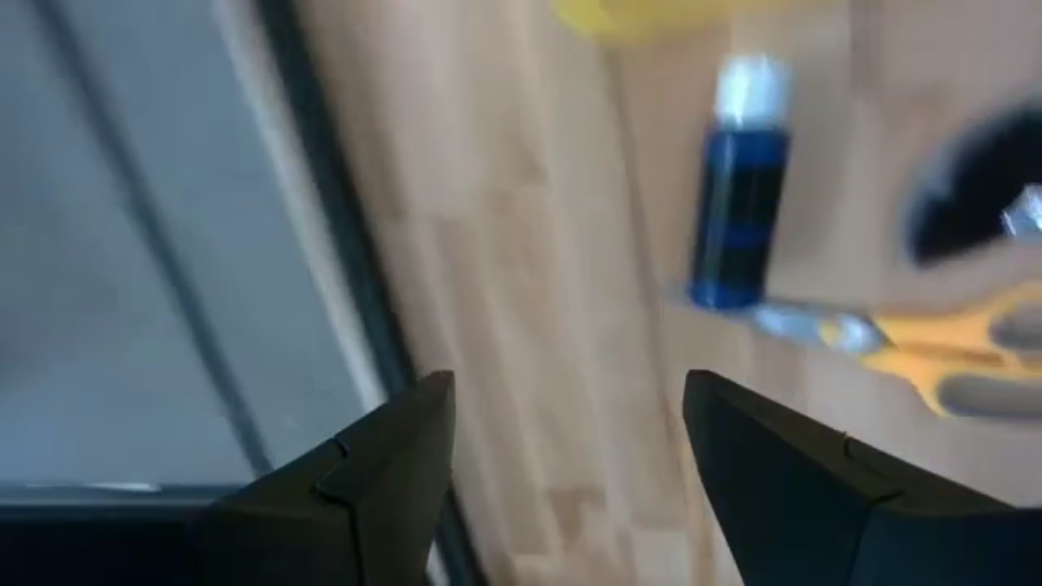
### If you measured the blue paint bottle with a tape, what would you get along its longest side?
0.106 m.

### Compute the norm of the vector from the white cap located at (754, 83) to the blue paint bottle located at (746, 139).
0.024 m.

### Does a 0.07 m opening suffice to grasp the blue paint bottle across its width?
Yes.

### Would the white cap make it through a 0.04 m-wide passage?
Yes.

